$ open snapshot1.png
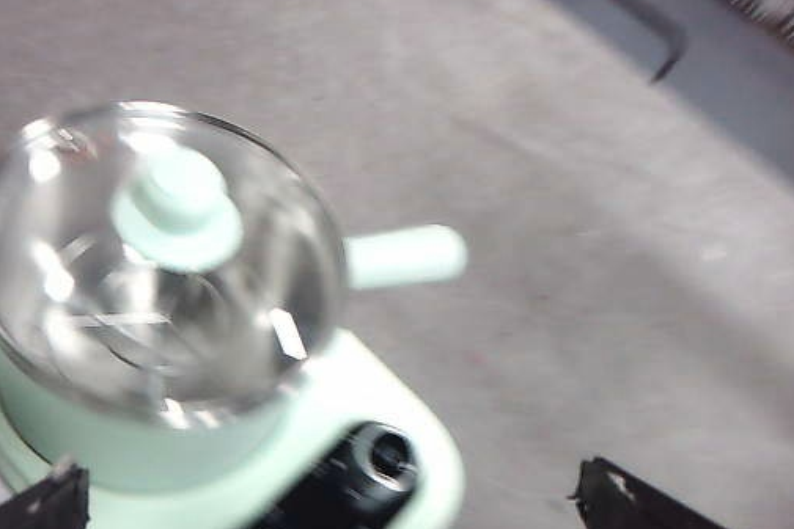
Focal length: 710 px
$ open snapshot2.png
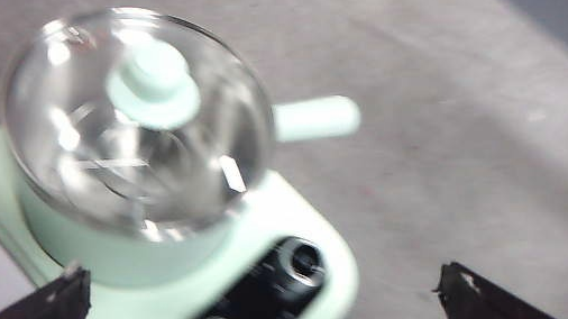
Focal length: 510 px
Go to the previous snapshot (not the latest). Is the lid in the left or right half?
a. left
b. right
a.
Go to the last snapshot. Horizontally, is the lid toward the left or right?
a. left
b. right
a.
